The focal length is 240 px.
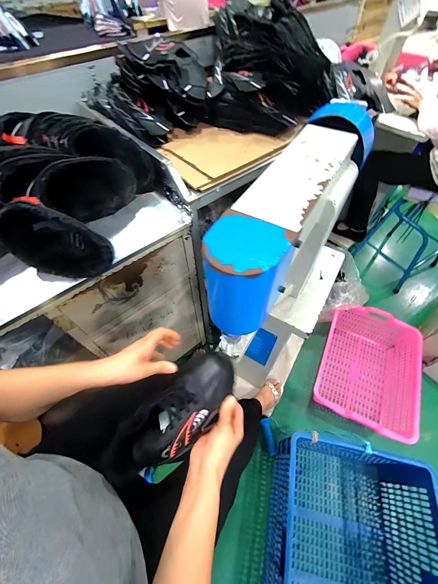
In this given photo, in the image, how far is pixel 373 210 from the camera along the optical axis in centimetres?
135.4

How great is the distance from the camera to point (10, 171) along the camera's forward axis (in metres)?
0.493

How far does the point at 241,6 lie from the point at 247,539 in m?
1.895

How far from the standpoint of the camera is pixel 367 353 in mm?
1153

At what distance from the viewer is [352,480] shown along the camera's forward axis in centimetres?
89.0

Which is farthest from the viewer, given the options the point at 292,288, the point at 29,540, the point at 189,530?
the point at 292,288

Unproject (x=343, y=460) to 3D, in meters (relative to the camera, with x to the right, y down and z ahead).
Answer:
(0.469, 0.635, 0.919)

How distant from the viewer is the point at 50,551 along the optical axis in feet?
0.642

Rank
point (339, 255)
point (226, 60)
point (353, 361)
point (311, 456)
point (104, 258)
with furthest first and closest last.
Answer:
point (353, 361) → point (311, 456) → point (226, 60) → point (339, 255) → point (104, 258)

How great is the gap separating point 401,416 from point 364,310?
17.18 inches

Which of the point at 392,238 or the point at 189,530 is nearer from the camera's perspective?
the point at 189,530

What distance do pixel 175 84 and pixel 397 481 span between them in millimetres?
1399

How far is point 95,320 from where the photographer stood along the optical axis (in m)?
0.587

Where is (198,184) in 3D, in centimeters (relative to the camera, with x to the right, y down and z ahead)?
(-5.0, -26.6, 60.1)

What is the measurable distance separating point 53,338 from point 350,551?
1.187m

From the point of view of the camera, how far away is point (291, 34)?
0.718 meters

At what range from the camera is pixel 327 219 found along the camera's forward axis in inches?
15.78

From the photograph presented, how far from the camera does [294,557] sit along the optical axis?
785 millimetres

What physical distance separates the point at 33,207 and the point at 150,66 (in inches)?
20.57

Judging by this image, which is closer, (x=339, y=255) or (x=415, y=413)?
(x=339, y=255)

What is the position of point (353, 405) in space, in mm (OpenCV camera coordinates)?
(563, 475, 1020)

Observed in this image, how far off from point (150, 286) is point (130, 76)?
547mm
